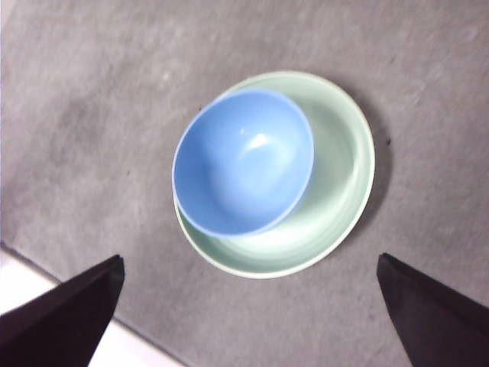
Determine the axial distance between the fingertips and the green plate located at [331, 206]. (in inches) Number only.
6.8
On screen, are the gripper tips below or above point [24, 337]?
above
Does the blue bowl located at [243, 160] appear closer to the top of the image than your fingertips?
yes
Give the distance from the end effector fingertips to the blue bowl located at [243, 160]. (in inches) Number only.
9.4
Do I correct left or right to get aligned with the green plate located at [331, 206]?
right
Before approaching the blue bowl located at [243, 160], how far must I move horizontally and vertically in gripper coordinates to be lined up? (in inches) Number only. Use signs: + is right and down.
-0.3, 1.4
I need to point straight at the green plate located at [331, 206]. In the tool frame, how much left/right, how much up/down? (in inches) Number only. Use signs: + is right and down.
2.8, 2.3
